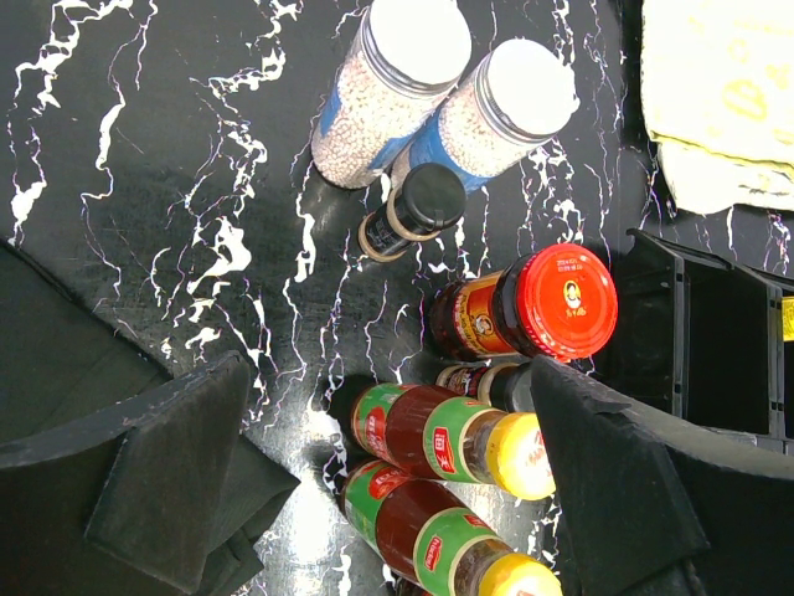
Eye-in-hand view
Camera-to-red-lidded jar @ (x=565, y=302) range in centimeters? Around 27.1 cm
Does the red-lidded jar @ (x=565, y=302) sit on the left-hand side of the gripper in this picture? No
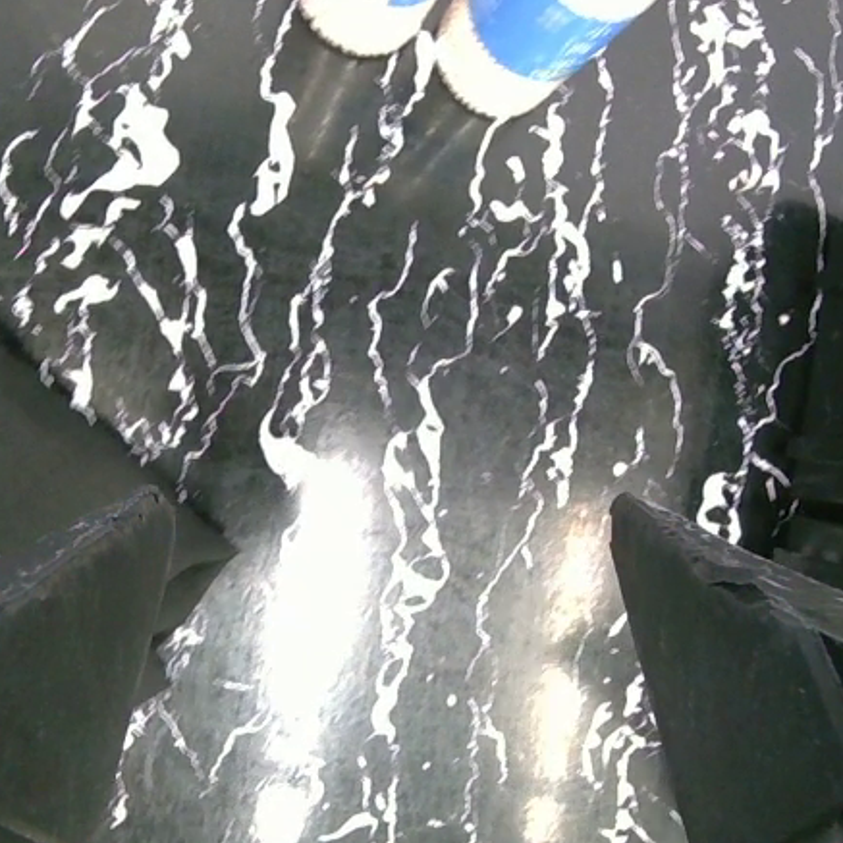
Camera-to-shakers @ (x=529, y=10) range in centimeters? Around 26.9 cm
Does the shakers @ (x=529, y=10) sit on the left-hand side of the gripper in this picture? No
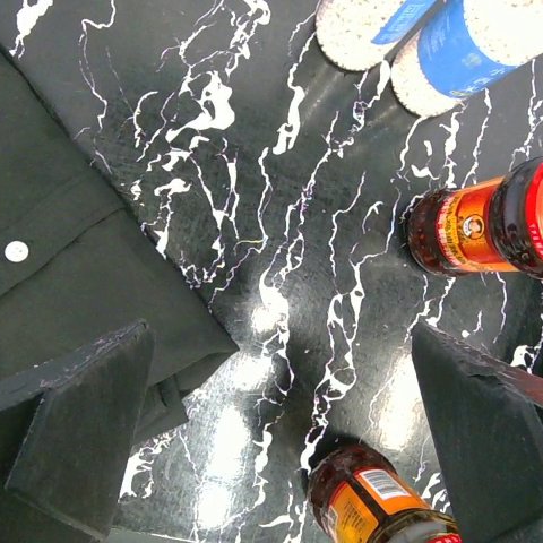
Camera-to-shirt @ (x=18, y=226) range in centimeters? Around 24.4 cm
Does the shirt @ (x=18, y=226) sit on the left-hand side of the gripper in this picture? Yes
